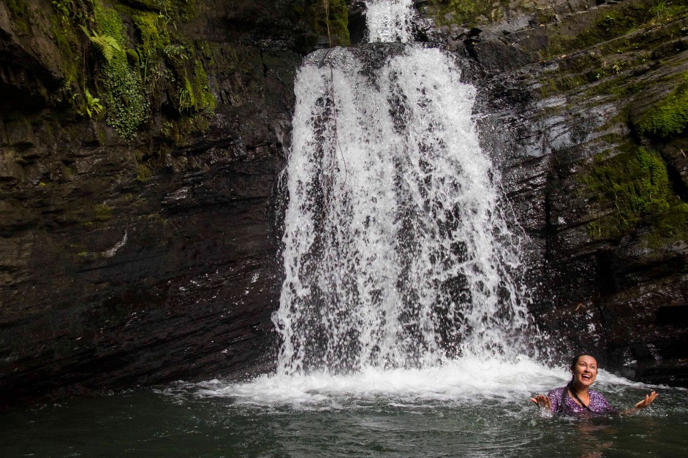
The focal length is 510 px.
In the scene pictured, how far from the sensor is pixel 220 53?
9.73m

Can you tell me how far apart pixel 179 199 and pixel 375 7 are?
8.87 meters

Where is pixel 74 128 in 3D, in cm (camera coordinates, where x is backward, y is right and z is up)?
(-742, -392, 146)

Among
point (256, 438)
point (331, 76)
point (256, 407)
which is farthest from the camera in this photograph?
point (331, 76)

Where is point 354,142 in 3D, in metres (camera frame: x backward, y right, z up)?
(-10.08, 0.22, 1.73)

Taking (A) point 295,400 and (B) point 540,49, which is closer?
(A) point 295,400

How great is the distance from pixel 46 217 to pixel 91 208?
2.03 ft

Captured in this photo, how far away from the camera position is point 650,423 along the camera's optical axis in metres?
4.92

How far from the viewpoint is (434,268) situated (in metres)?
8.75

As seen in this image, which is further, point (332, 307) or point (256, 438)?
point (332, 307)

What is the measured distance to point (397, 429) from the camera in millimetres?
5203

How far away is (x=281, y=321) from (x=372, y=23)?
29.8 ft

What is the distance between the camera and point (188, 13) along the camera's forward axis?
9.88 metres

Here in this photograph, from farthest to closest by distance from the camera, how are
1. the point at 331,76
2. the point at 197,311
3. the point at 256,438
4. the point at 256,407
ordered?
the point at 331,76 > the point at 197,311 > the point at 256,407 > the point at 256,438

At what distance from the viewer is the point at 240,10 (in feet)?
35.0

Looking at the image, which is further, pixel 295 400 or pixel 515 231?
pixel 515 231

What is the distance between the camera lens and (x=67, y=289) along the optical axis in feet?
23.7

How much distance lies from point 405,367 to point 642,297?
3742mm

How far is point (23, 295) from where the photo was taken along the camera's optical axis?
680 centimetres

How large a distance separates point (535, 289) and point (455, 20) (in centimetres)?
810

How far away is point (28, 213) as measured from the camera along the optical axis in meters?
6.91

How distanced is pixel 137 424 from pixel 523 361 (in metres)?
5.67

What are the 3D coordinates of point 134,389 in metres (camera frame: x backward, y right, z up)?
(-7.70, -3.17, -2.43)
